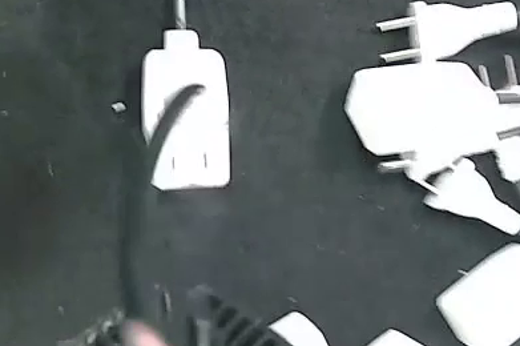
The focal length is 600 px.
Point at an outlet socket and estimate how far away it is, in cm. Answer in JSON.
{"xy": [188, 117], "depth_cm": 22.0}
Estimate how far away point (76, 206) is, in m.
0.24
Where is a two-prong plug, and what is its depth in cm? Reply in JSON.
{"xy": [443, 17], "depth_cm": 23.6}
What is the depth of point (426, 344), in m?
0.28
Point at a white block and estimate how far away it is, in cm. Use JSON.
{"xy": [428, 109], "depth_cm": 22.8}
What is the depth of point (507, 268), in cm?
27.1
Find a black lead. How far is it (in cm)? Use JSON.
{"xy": [136, 210], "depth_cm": 24.1}
